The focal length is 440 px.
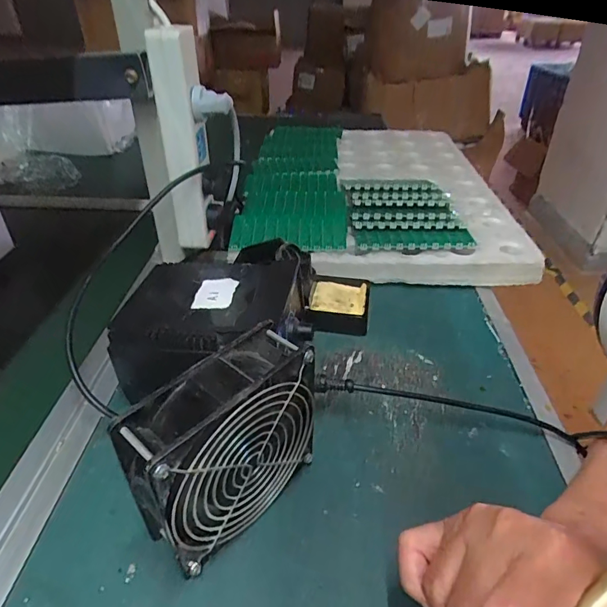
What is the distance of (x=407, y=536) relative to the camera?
0.779 feet

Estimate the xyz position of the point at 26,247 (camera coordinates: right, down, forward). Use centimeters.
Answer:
(-46.5, -9.4, 74.2)

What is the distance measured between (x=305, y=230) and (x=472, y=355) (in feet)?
0.781

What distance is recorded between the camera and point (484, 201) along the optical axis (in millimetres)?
651

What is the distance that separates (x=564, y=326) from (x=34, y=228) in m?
1.762

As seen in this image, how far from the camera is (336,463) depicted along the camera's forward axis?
0.339 m

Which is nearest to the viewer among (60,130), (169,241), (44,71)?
(44,71)

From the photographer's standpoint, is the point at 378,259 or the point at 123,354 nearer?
the point at 123,354

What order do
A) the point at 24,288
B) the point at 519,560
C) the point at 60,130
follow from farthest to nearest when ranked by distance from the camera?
the point at 60,130 → the point at 24,288 → the point at 519,560

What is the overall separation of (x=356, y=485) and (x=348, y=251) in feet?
0.904

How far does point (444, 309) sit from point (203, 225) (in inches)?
11.58

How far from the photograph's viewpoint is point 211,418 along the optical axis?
0.227 meters

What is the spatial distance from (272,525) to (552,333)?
1656 mm

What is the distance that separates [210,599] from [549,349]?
5.305 feet

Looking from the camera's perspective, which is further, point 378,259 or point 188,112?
point 378,259

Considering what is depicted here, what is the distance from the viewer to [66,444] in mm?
350

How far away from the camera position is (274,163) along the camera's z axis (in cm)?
73.4

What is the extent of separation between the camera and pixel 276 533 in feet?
0.973

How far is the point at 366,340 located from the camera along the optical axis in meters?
0.454

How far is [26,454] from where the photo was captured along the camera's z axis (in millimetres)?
353

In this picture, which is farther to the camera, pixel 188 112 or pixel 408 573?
pixel 188 112

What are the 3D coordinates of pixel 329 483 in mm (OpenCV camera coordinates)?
(19, 132, 326)

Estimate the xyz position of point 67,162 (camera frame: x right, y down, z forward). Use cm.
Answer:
(-40.6, -24.2, 76.0)
